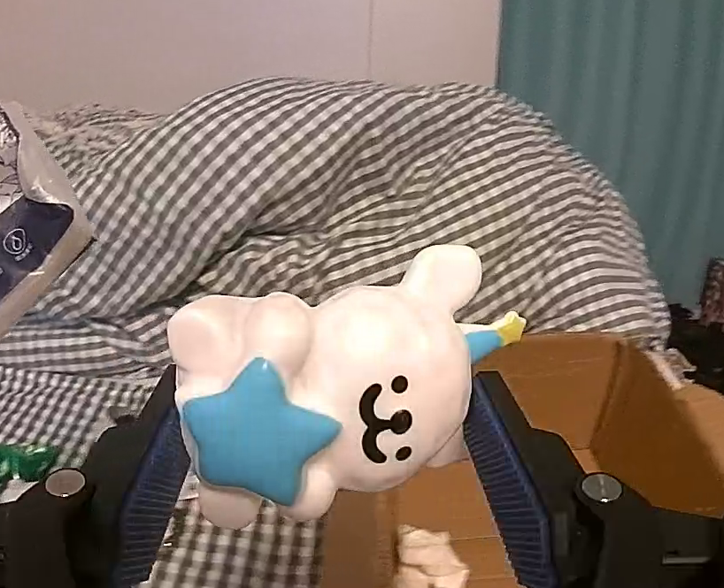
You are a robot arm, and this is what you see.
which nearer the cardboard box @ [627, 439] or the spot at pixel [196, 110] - the cardboard box @ [627, 439]
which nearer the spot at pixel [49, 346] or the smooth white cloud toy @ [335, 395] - the smooth white cloud toy @ [335, 395]
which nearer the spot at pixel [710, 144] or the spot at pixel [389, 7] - the spot at pixel [389, 7]
